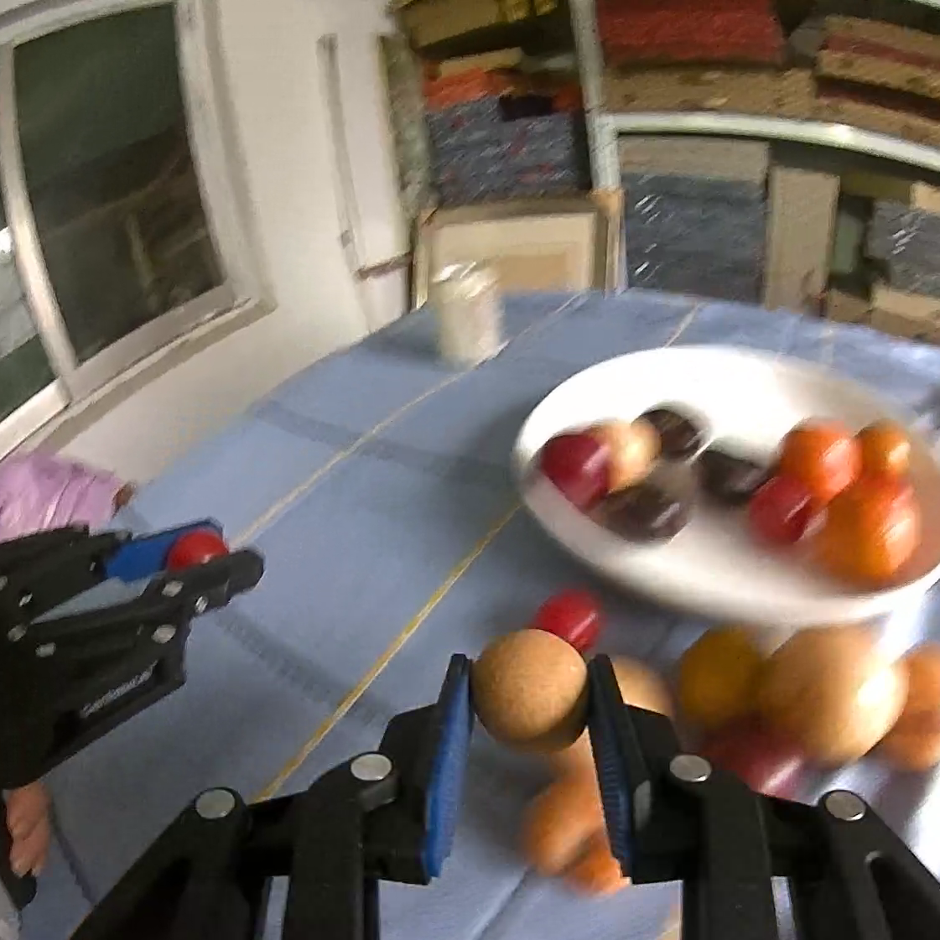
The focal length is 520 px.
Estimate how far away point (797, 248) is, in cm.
100.0
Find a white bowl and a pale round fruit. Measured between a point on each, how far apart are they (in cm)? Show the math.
White bowl: pixel (752, 398), depth ≈ 33.6 cm
Pale round fruit: pixel (528, 682), depth ≈ 10.6 cm
Gap in the image plane ≈ 21.0 cm
Depth gap = 33.6 − 10.6 = 23.0 cm
Straight-line distance = √(gap in the image plane² + depth gap²) = √(21.0² + 23.0²) = 31.1 cm
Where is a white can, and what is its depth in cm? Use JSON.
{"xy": [463, 292], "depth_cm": 42.2}
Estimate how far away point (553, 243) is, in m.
1.203
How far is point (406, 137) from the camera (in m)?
1.222
